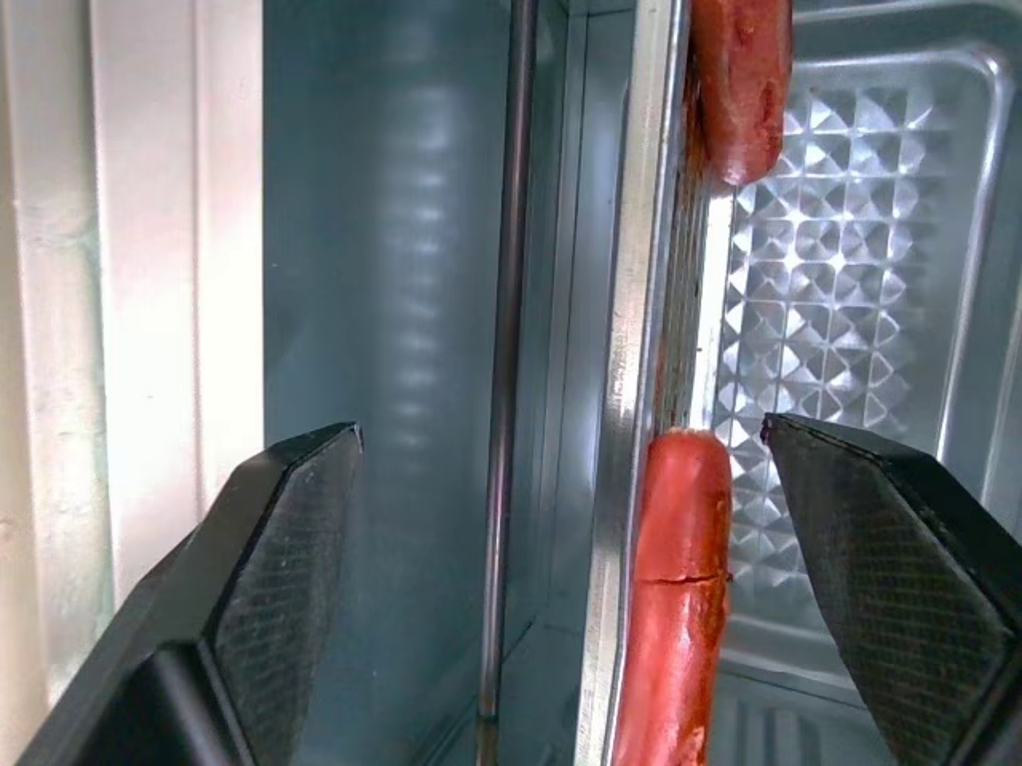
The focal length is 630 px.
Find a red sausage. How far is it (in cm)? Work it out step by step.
Location: (679, 591)
Edges: (633, 596), (725, 606)
Apparent span = sqrt((725 - 633)^2 + (606 - 596)^2) = 93 px
True span: about 1.7 cm
Depth = focal length * true span / apparent span = 630 * 1.7 / 93 = 11.5 cm
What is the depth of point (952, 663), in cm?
6.1
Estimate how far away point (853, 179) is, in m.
0.232
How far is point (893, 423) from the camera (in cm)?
23.7
